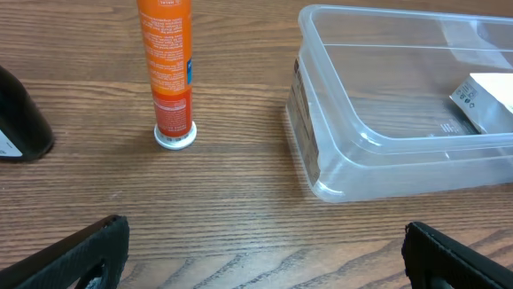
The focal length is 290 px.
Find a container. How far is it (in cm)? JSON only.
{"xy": [391, 143], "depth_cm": 15.7}
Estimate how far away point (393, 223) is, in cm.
23.1
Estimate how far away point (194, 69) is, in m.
0.29
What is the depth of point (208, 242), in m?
0.20
